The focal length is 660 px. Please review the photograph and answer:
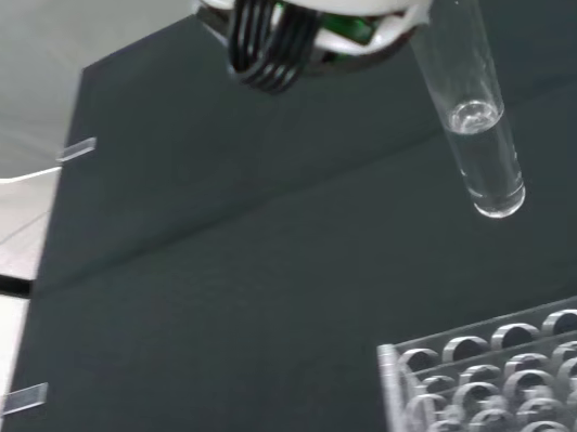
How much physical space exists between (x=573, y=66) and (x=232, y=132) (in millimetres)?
290

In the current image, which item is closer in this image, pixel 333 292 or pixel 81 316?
pixel 333 292

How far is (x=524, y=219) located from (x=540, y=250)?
0.027m

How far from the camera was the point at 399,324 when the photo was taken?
42.1 centimetres

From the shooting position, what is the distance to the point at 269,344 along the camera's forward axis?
0.457 m

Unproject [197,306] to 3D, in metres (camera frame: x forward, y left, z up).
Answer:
(0.507, 0.069, -0.070)

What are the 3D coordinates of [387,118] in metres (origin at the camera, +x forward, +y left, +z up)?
(0.534, -0.080, 0.079)

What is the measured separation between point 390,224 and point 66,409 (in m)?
0.282

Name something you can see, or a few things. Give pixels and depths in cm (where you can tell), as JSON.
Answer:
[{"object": "test tube", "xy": [476, 110]}, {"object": "rack", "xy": [528, 403], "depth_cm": 35.8}]

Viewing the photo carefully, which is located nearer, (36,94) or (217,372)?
(217,372)

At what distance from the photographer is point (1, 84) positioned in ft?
4.046

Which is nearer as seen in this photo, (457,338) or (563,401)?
(563,401)

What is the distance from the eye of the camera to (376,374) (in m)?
0.409

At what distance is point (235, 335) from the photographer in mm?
475

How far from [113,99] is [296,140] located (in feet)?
0.903

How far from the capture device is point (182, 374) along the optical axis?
47.6 cm

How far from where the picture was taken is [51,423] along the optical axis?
50.4 centimetres

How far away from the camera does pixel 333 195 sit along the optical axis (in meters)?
0.511
